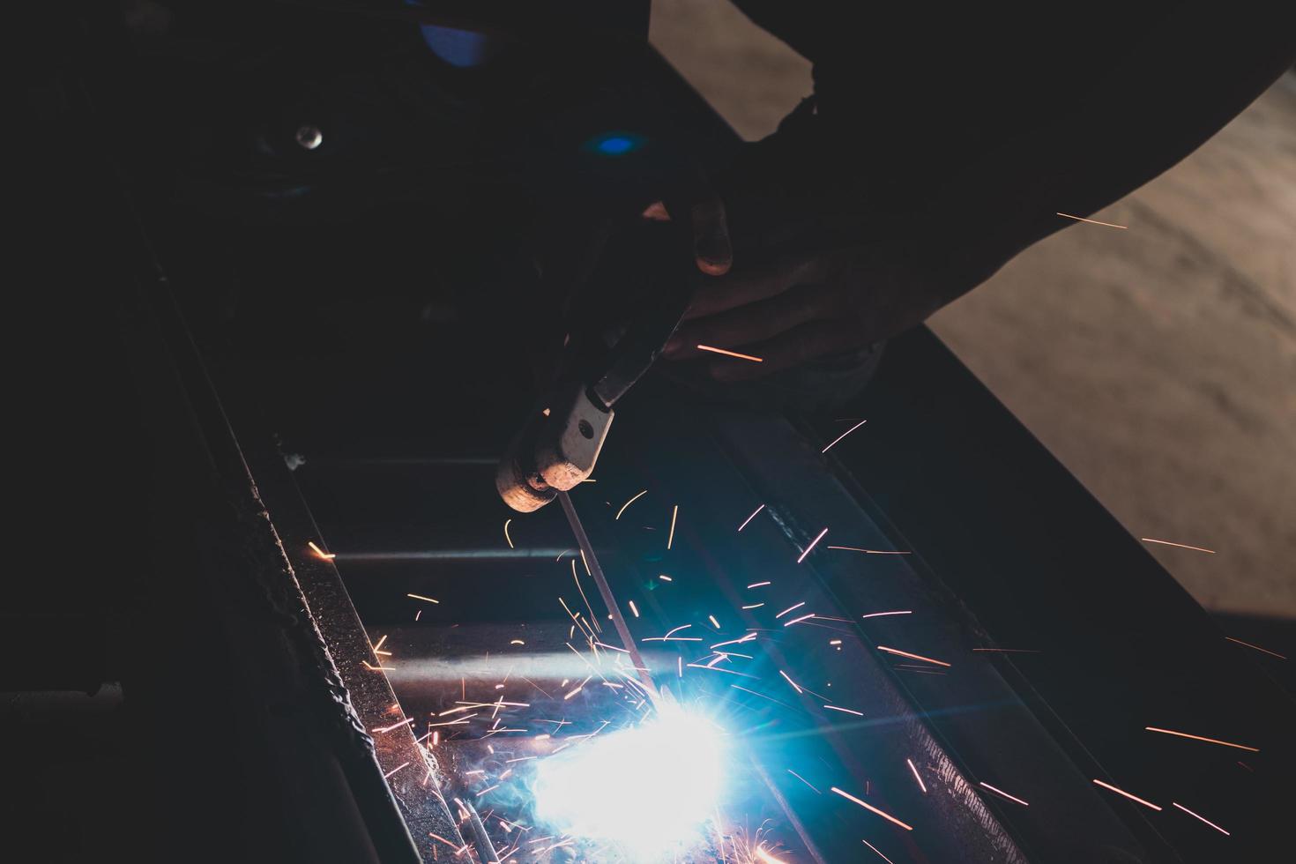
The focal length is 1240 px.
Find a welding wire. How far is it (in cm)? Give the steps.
Location: (608, 596)
Opposite edges: (562, 493), (655, 700)
Size in the image = sqrt((655 - 562)^2 + (700 - 493)^2) = 227 px
Real size ≈ 12.0 cm
Depth = focal length * real size / size in the image = 1240 * 12.0 / 227 = 65.6 cm
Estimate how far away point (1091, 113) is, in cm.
75.6
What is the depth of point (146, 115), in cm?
71.5
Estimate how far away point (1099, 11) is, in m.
0.76
